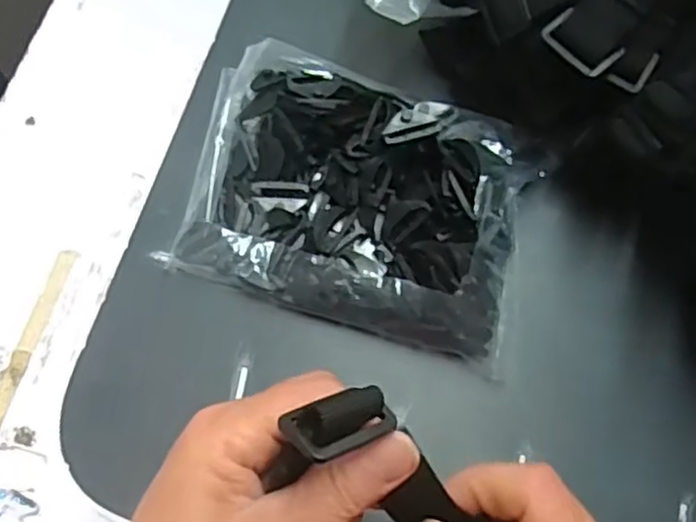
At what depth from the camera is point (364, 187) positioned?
37.4 cm

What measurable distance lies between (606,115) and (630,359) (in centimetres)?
12.4

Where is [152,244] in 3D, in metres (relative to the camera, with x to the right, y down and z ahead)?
(-0.104, -0.009, 0.374)

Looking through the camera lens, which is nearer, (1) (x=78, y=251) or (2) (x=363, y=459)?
(2) (x=363, y=459)

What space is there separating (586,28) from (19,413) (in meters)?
0.322

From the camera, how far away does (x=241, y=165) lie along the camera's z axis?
1.224 feet

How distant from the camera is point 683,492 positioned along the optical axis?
34.5cm

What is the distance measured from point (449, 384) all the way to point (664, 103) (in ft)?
0.536

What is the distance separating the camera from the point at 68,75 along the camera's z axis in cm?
40.3

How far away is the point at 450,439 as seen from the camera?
35.3 centimetres

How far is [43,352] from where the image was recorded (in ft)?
1.165

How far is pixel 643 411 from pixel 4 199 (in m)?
0.350

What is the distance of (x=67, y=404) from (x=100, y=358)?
0.027 m

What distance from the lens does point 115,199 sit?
38.1 centimetres

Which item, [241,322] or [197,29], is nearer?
[241,322]

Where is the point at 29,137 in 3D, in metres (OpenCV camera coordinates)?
(-0.177, -0.068, 0.390)

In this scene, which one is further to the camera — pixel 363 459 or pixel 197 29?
pixel 197 29

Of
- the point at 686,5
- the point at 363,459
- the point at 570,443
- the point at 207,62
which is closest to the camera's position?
the point at 363,459

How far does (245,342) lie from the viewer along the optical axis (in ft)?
1.180

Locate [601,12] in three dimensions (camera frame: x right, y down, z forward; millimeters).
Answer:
(110, -108, 312)

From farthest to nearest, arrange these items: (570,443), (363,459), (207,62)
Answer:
(207,62) → (570,443) → (363,459)

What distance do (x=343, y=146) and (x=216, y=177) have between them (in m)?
0.068

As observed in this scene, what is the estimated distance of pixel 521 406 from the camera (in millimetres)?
359
